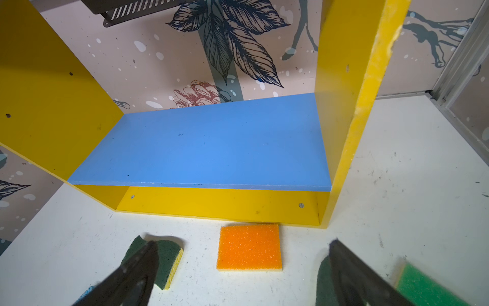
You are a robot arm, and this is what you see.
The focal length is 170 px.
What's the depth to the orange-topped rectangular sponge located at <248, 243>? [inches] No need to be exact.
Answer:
12 inches
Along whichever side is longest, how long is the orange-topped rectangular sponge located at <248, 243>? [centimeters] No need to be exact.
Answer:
11 centimeters
